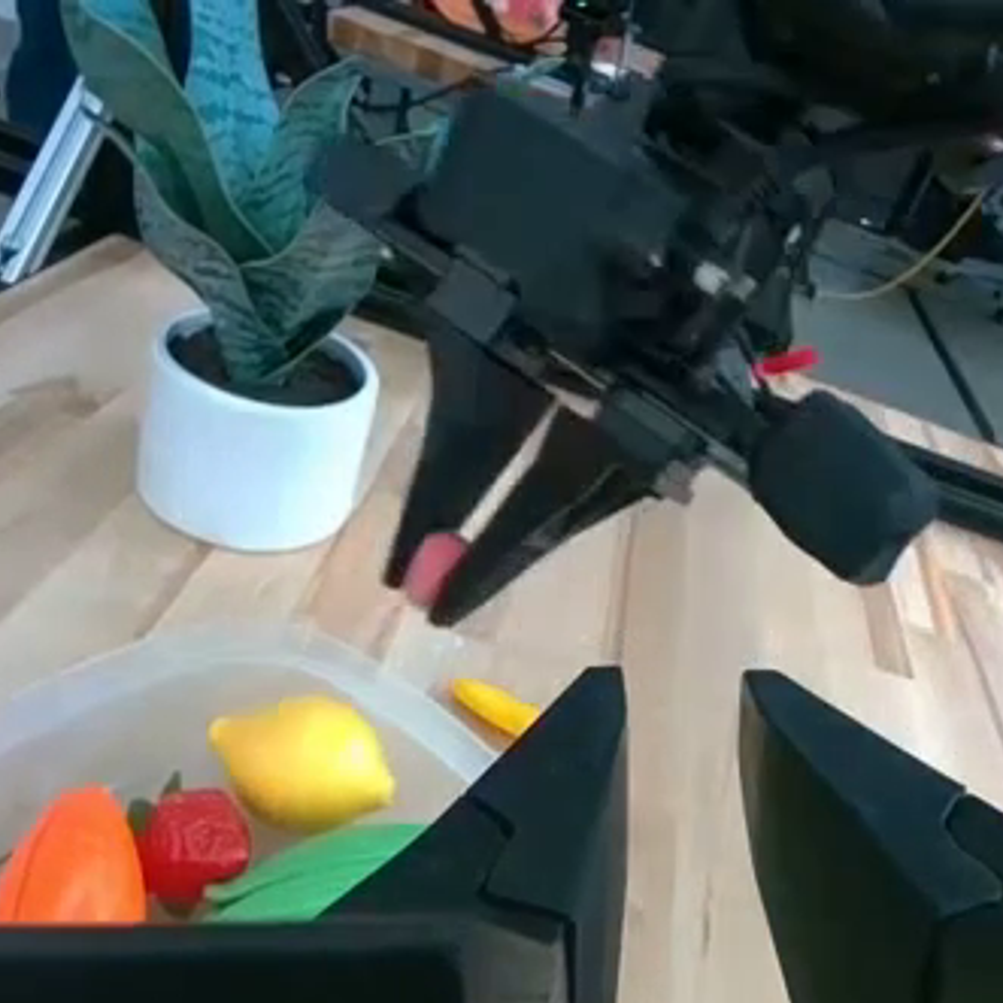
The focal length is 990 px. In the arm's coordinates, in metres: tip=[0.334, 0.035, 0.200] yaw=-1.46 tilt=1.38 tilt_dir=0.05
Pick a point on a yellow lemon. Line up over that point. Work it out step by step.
Yellow lemon: pixel (298, 753)
Where the gripper would land: below the image
Offset right in the image ≈ -0.058 m
Offset up in the image ≈ 0.142 m
Image right, in the arm's axes = (cos(yaw), sin(yaw)) = (cos(-1.46), sin(-1.46)) = (0.111, -0.994)
Image up, in the arm's axes = (-sin(yaw), cos(yaw)) = (0.994, 0.111)
Move = offset right * image right + offset up * image up = -0.058 * (0.111, -0.994) + 0.142 * (0.994, 0.111) = (0.135, 0.073) m
New position = tip + move = (0.334, 0.035) + (0.135, 0.073) = (0.469, 0.108) m
Length of the move = sqrt(0.135^2 + 0.073^2) = 0.153 m
Lined up before moving (within 0.02 m)? 0.153 >= 0.02, so no
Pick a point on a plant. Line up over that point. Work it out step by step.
Plant: pixel (271, 256)
Where the gripper would land: below the image
Offset right in the image ≈ -0.124 m
Offset up in the image ≈ 0.290 m
Image right, in the arm's axes = (cos(yaw), sin(yaw)) = (cos(-1.46), sin(-1.46)) = (0.111, -0.994)
Image up, in the arm's axes = (-sin(yaw), cos(yaw)) = (0.994, 0.111)
Move = offset right * image right + offset up * image up = -0.124 * (0.111, -0.994) + 0.290 * (0.994, 0.111) = (0.274, 0.155) m
New position = tip + move = (0.334, 0.035) + (0.274, 0.155) = (0.608, 0.190) m
Length of the move = sqrt(0.274^2 + 0.155^2) = 0.315 m
Lined up before moving (within 0.02 m)? 0.315 >= 0.02, so no
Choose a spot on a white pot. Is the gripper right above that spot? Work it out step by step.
White pot: pixel (249, 465)
Where the gripper would land: below the image
Offset right in the image ≈ -0.117 m
Offset up in the image ≈ 0.283 m
Image right, in the arm's axes = (cos(yaw), sin(yaw)) = (cos(-1.46), sin(-1.46)) = (0.111, -0.994)
Image up, in the arm's axes = (-sin(yaw), cos(yaw)) = (0.994, 0.111)
Move = offset right * image right + offset up * image up = -0.117 * (0.111, -0.994) + 0.283 * (0.994, 0.111) = (0.268, 0.148) m
New position = tip + move = (0.334, 0.035) + (0.268, 0.148) = (0.602, 0.183) m
Length of the move = sqrt(0.268^2 + 0.148^2) = 0.306 m
Lined up (within 0.02 m)? 0.306 >= 0.02, so no
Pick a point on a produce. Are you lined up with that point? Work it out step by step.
Produce: pixel (68, 880)
Where the gripper would land: below the image
Offset right in the image ≈ -0.100 m
Offset up in the image ≈ 0.083 m
Image right, in the arm's axes = (cos(yaw), sin(yaw)) = (cos(-1.46), sin(-1.46)) = (0.111, -0.994)
Image up, in the arm's axes = (-sin(yaw), cos(yaw)) = (0.994, 0.111)
Move = offset right * image right + offset up * image up = -0.100 * (0.111, -0.994) + 0.083 * (0.994, 0.111) = (0.071, 0.109) m
New position = tip + move = (0.334, 0.035) + (0.071, 0.109) = (0.405, 0.144) m
Length of the move = sqrt(0.071^2 + 0.109^2) = 0.130 m
Lined up (within 0.02 m)? 0.130 >= 0.02, so no
